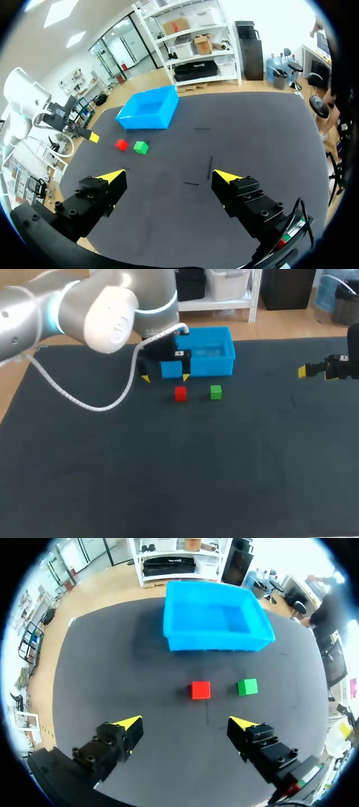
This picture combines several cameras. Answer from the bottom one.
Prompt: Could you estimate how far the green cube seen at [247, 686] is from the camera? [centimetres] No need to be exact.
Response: 20cm

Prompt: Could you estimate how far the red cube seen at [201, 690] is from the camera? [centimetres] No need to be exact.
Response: 20cm

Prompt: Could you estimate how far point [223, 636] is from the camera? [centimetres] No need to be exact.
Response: 18cm

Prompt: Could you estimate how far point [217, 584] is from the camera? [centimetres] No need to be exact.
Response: 22cm

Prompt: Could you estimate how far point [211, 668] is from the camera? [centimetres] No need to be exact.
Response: 24cm

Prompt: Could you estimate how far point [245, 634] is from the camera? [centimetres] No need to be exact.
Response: 18cm

